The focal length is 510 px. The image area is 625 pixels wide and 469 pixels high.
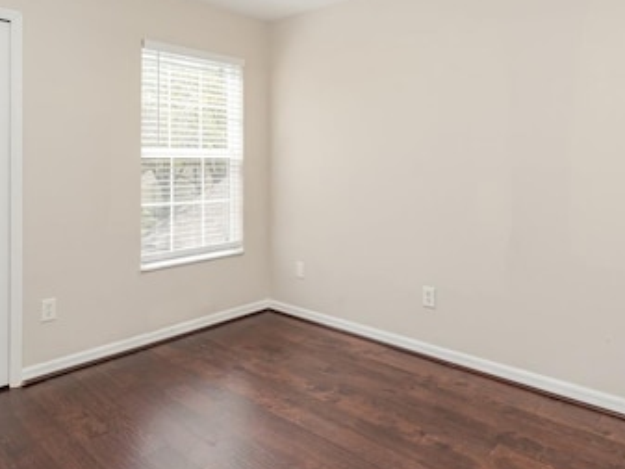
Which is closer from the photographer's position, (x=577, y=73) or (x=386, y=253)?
(x=577, y=73)

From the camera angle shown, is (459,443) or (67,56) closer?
(459,443)

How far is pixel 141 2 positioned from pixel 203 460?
9.14 feet

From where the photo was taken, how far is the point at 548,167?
2.83 meters

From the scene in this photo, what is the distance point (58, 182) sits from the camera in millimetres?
2994

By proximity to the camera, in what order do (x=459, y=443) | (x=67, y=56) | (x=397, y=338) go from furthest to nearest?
1. (x=397, y=338)
2. (x=67, y=56)
3. (x=459, y=443)

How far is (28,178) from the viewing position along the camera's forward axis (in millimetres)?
2856

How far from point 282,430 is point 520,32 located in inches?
97.1

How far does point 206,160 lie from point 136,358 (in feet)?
4.94

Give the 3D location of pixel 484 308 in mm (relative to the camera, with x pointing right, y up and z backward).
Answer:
(1023, -423, -3187)

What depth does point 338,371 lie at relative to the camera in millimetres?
3220

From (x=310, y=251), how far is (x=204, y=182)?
99cm

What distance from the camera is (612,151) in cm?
262

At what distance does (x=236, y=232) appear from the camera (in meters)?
4.19

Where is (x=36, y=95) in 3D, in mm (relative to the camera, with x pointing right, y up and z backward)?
(-1609, 813, -2826)

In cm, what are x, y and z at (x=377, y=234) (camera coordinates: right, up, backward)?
(45, 2, -366)

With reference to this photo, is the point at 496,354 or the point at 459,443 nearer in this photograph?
the point at 459,443

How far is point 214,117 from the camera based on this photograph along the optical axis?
3.90 metres

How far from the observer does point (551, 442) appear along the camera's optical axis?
2479mm

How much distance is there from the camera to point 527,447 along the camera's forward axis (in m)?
2.43

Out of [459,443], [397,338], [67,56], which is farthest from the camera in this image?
[397,338]

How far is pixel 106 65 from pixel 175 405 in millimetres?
2088

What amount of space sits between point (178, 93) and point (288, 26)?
1.10 meters
